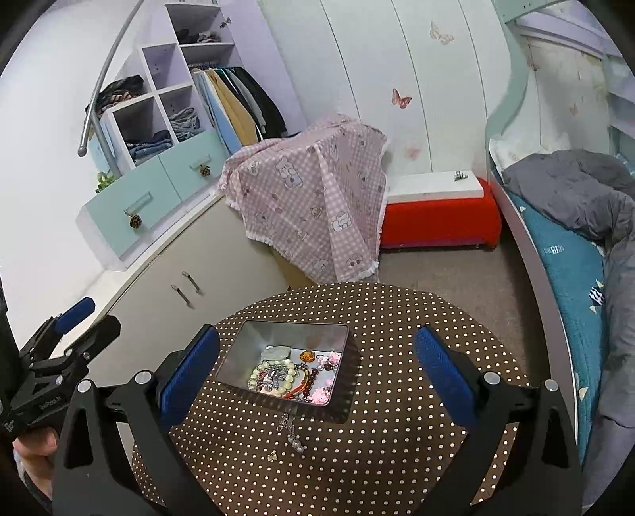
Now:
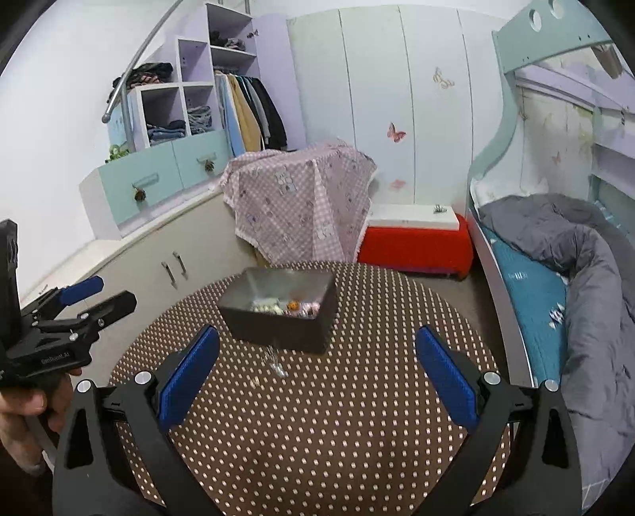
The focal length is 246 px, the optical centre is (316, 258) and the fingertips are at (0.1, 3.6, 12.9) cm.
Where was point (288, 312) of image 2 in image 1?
[303, 363]
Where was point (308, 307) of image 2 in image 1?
[325, 360]
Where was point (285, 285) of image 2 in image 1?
[296, 334]
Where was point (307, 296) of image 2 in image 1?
[324, 345]
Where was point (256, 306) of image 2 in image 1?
[266, 360]
